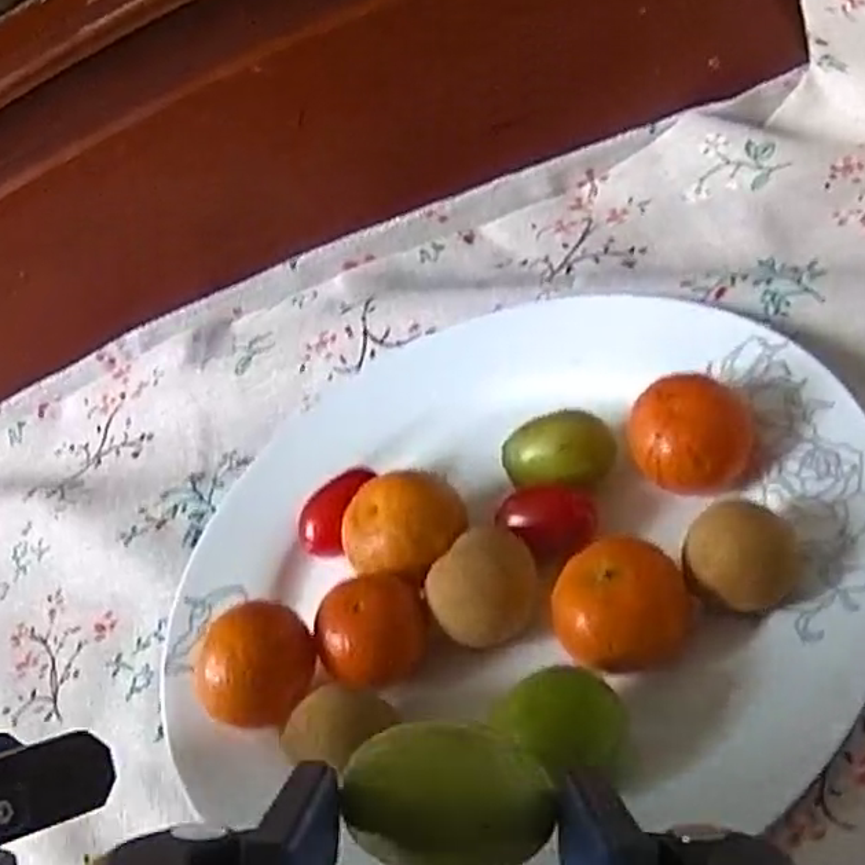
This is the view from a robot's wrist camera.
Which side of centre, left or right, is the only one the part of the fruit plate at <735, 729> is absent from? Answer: Left
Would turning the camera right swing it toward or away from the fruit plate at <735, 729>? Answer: Toward
